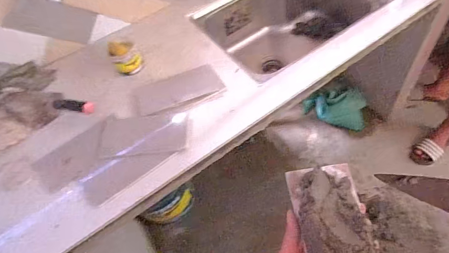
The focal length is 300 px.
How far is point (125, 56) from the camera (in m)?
0.794
